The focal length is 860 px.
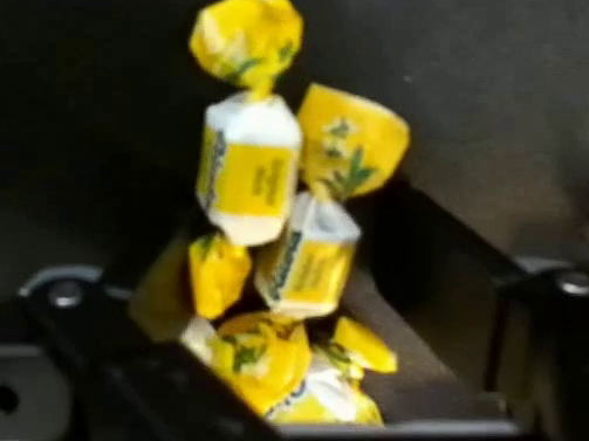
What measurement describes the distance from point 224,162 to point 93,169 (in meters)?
0.027

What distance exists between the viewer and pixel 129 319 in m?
0.115

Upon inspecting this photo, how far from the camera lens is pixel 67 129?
5.82 inches

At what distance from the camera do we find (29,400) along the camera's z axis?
0.339 feet

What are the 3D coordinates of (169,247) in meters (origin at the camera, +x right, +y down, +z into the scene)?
(-0.021, 0.004, 0.140)

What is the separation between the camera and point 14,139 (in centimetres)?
14.6

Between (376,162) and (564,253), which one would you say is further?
(564,253)

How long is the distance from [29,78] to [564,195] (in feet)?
0.353

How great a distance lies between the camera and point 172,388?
9.7 cm

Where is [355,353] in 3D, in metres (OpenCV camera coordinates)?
(0.011, 0.026, 0.176)

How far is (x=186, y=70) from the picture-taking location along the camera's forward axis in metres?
0.150

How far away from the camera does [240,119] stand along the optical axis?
142 mm

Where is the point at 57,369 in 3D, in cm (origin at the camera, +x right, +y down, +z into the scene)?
(-3.1, 2.0, 11.1)

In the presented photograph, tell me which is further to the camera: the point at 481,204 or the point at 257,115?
the point at 481,204

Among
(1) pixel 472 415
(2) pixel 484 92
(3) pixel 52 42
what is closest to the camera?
(1) pixel 472 415

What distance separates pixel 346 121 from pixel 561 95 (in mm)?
47

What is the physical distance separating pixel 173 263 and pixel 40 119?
1.57 inches

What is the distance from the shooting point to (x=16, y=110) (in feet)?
0.472

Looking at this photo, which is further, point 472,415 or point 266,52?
point 266,52

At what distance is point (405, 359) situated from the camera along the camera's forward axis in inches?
7.43

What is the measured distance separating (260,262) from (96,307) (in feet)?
0.143

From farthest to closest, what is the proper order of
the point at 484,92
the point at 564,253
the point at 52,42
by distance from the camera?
the point at 564,253 → the point at 484,92 → the point at 52,42

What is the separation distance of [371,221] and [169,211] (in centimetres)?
3.9
